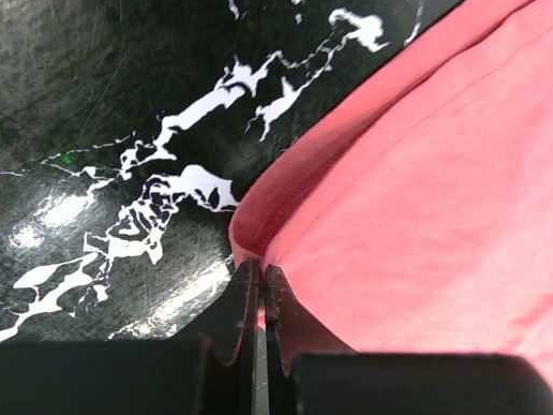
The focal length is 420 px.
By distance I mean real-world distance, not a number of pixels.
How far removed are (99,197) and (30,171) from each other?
0.072ft

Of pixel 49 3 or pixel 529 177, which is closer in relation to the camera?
pixel 49 3

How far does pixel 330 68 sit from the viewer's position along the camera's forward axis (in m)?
0.147

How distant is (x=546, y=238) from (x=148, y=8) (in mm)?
220

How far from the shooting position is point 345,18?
0.142m

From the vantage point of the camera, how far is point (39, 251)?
14.1 cm

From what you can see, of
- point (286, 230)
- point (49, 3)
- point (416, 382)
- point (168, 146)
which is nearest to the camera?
point (416, 382)

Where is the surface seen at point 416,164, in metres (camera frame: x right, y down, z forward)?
(0.058, -0.018, 0.176)

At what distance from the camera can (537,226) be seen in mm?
216

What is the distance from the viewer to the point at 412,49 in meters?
0.154

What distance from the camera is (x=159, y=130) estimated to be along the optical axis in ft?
0.451

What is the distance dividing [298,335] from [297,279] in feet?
0.321

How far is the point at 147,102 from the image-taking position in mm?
133

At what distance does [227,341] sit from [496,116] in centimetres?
15.5

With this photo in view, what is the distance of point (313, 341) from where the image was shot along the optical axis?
0.082 m

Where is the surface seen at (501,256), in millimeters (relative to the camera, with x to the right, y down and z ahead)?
(117, 26, 217)

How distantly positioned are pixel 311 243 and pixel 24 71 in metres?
0.118

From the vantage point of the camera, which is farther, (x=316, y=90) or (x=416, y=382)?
(x=316, y=90)

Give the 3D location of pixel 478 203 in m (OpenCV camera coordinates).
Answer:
(0.094, -0.002, 0.196)

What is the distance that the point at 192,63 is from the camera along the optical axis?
5.20 inches

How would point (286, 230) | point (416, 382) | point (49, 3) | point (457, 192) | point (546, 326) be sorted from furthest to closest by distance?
point (546, 326), point (457, 192), point (286, 230), point (49, 3), point (416, 382)

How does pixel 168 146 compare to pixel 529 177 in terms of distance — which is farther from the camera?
pixel 529 177

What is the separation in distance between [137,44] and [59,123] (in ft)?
0.112
